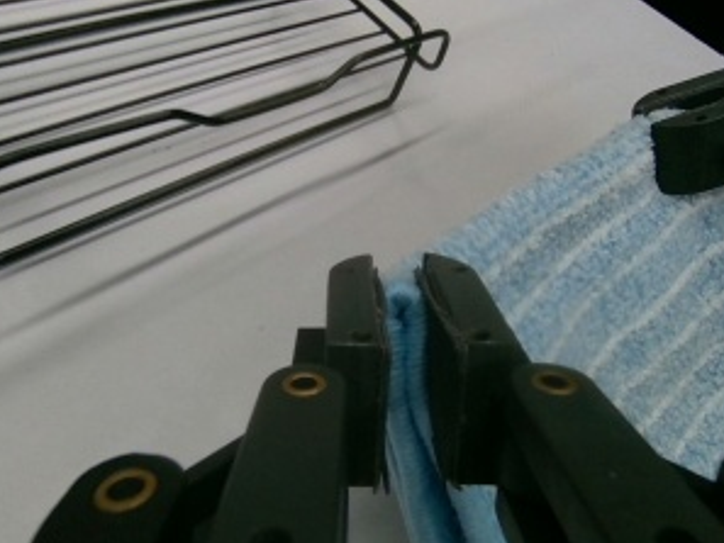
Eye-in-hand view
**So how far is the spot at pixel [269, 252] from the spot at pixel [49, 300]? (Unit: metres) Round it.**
0.08m

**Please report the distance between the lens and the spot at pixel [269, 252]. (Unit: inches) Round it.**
8in

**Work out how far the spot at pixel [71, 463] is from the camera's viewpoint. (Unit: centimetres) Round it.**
15cm

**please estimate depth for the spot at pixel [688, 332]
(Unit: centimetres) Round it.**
18cm

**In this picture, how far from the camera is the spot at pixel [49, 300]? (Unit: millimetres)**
170mm

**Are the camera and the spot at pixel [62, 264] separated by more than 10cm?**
yes

